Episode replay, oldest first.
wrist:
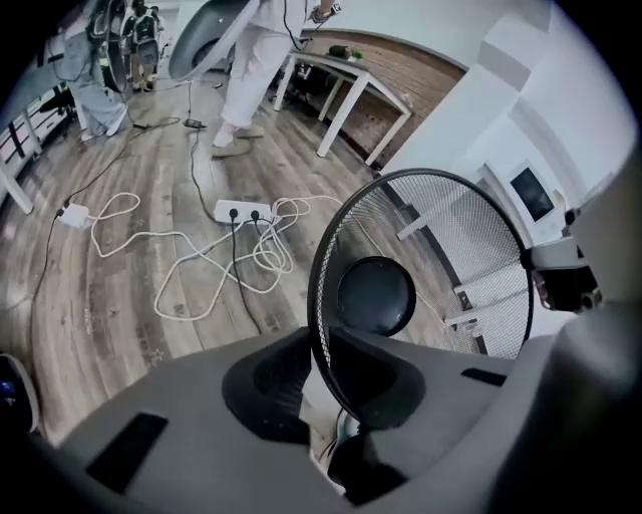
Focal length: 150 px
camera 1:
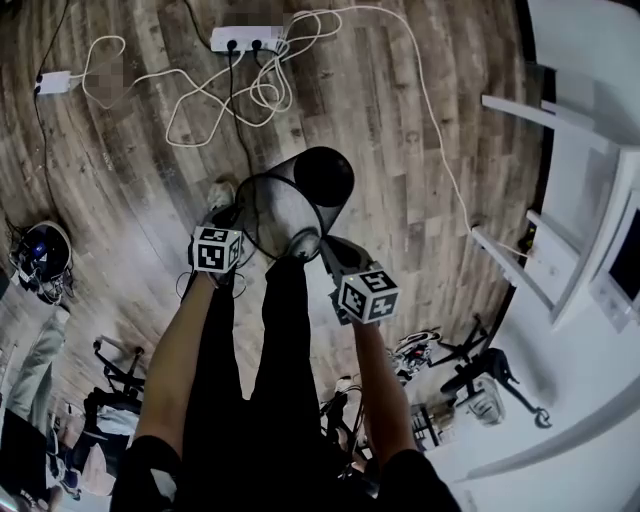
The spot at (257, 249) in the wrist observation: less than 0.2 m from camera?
no
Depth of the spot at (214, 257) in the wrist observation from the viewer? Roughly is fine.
0.46 m
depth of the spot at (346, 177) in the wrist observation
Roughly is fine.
1.17 m
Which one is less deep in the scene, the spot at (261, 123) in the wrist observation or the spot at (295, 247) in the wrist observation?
the spot at (295, 247) in the wrist observation
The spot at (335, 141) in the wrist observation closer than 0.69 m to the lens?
no
